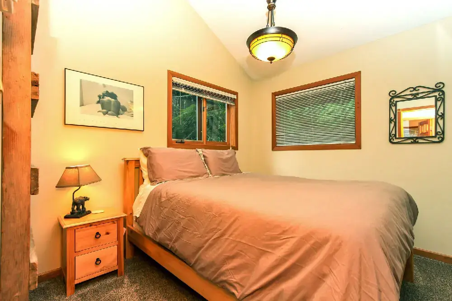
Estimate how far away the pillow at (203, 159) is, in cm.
255.8
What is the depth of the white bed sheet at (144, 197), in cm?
194.8
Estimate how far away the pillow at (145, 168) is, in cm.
212.9
